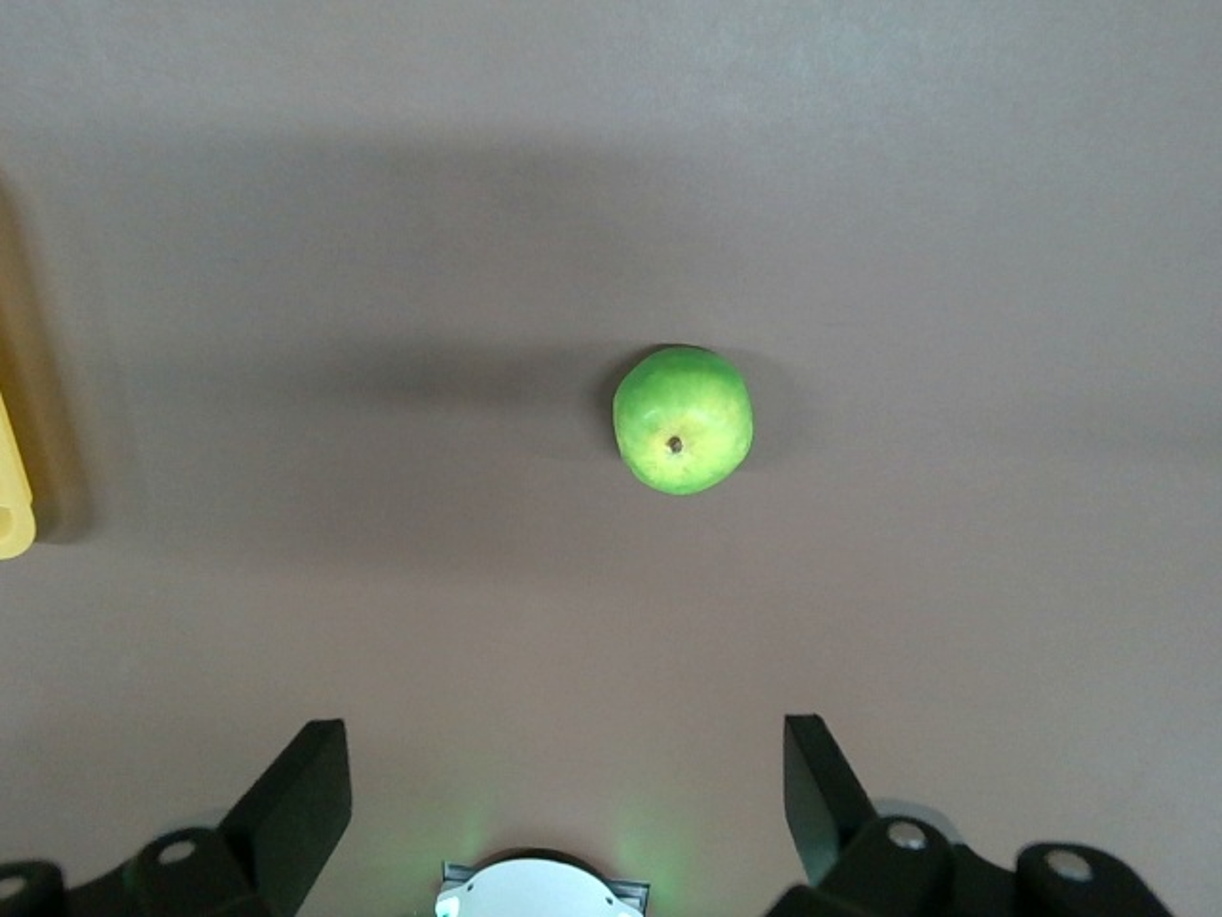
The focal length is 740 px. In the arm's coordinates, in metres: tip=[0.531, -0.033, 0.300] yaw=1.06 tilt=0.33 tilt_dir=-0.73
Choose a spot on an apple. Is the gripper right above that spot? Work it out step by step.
Apple: pixel (680, 409)
Going straight down, the gripper lands at: (629, 342)
Error right in the picture ≈ 0.030 m
Error up in the picture ≈ -0.020 m
Picture right, in the arm's axes = (cos(yaw), sin(yaw)) = (cos(1.06), sin(1.06)) = (0.489, 0.872)
Picture up, in the arm's axes = (-sin(yaw), cos(yaw)) = (-0.872, 0.489)
Move = error right × picture right + error up × picture up = 0.030 × (0.489, 0.872) + (-0.020) × (-0.872, 0.489) = (0.032, 0.016) m
Goal = tip + move = (0.531, -0.033) + (0.032, 0.016) = (0.563, -0.017) m
Length of the move = √(0.032² + 0.016²) = 0.036 m
Lined up (within 0.02 m)? 0.036 ≥ 0.02, so no
